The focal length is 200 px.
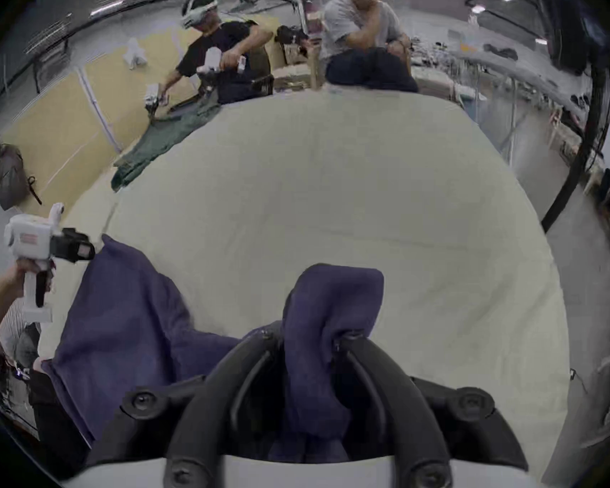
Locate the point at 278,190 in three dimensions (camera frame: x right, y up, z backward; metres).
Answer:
(-0.040, 0.081, -0.296)

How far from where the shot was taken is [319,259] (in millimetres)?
216

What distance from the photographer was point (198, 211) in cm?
30.1

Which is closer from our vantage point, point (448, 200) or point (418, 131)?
point (448, 200)

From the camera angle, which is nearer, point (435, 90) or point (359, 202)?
point (359, 202)

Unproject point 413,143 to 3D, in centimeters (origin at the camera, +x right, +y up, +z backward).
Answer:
(21.2, 19.5, -32.7)

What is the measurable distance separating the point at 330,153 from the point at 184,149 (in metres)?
0.470

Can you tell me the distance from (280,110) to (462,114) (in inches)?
22.84

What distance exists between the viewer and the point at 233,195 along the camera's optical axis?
0.308 metres

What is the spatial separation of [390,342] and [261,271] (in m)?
0.149

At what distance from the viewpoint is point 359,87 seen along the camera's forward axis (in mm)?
821

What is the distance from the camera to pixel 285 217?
0.851 ft

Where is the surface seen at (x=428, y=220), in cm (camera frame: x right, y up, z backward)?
(15.3, 2.9, -22.0)

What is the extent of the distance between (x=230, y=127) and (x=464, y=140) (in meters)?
0.635

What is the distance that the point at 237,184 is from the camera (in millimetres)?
325

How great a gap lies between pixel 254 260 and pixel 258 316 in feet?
0.219

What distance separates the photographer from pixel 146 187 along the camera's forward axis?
41.6cm

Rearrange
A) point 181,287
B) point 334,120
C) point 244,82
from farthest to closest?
1. point 244,82
2. point 334,120
3. point 181,287

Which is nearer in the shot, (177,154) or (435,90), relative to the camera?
(177,154)

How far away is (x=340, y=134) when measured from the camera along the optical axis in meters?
0.379

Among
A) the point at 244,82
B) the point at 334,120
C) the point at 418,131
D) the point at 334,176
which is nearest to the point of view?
the point at 334,176

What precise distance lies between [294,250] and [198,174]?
30.6 cm

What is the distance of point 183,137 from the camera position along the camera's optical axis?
60.2 cm
